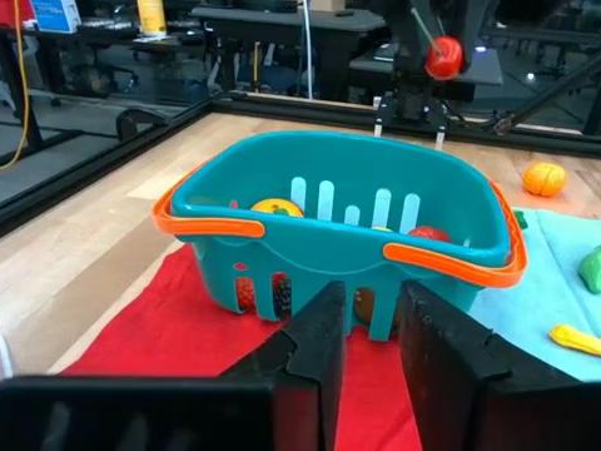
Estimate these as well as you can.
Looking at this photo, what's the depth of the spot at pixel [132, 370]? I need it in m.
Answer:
approximately 0.263 metres
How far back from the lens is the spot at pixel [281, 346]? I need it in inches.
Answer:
approximately 2.7 inches
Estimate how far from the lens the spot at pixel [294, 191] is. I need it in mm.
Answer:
approximately 385 millimetres
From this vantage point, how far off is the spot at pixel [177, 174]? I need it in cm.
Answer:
approximately 53.1 centimetres
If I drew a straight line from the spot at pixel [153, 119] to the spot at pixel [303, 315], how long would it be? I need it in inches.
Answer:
approximately 24.7 inches
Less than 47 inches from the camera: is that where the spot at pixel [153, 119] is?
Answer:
yes
